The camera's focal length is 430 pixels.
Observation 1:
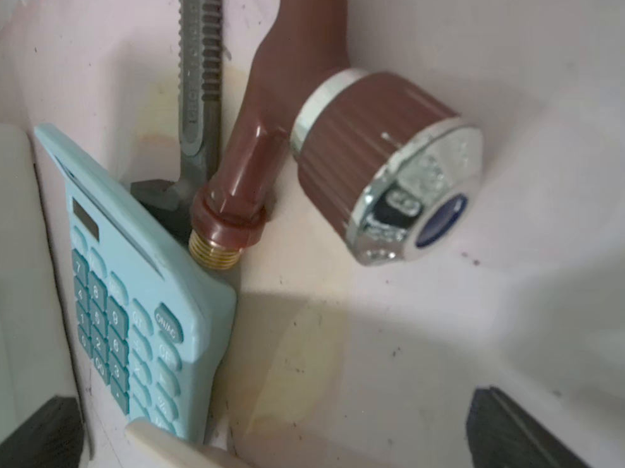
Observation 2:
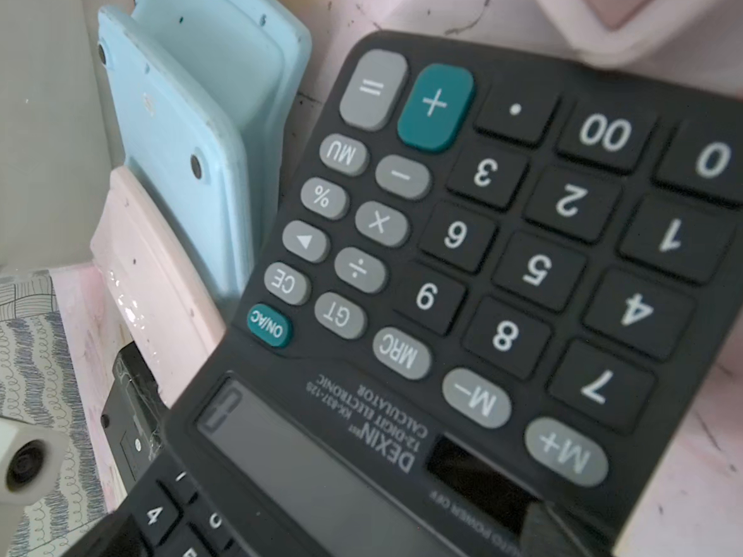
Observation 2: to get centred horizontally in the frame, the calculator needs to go left.
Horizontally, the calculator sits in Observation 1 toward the left.
